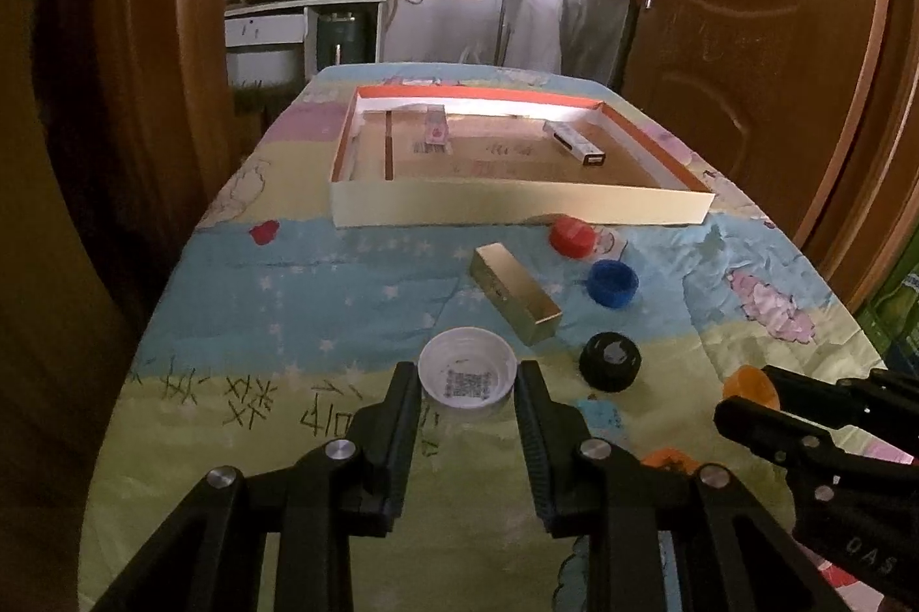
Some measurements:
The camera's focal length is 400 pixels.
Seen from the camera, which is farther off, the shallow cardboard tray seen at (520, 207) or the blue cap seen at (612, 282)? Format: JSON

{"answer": "shallow cardboard tray"}

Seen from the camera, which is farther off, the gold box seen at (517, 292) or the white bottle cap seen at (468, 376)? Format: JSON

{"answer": "gold box"}

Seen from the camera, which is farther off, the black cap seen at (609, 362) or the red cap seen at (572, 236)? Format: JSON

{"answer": "red cap"}

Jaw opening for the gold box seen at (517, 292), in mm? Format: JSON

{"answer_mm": 25}

